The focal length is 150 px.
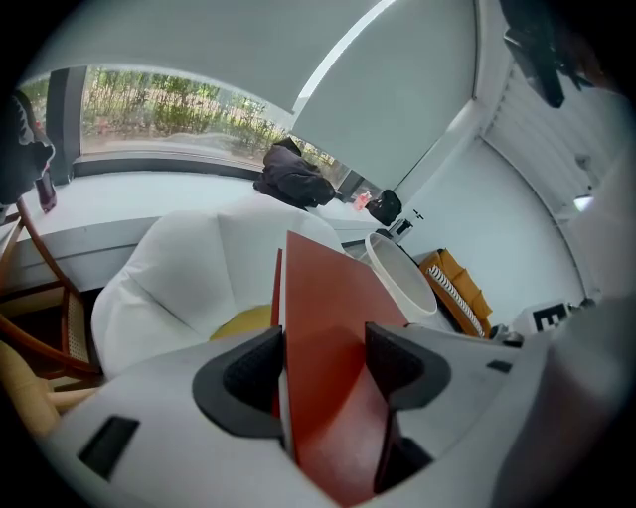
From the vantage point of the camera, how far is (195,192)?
1.359ft

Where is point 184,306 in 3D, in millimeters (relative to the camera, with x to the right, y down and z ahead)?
(-319, 125, 271)

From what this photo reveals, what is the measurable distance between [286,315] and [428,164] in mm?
2255

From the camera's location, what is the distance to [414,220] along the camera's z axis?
2.410 metres

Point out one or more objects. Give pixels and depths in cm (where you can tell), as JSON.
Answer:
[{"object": "red book", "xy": [334, 396]}, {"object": "white sofa", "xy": [189, 278], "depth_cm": 27.9}]

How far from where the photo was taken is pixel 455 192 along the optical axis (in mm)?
1923

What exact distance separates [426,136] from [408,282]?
4.921 ft

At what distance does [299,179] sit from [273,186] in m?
0.112

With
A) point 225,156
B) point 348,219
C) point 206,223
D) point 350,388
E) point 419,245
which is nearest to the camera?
point 350,388

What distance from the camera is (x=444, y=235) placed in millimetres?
2181

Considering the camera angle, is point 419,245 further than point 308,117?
Yes

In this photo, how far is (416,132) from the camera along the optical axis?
983mm

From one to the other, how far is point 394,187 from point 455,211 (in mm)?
1418

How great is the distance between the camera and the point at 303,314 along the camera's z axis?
0.110 m

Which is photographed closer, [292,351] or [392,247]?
[292,351]

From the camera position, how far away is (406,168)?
146.4cm

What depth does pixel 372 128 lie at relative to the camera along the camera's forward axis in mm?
719

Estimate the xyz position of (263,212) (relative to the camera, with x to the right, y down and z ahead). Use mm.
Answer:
(-161, -115, 406)
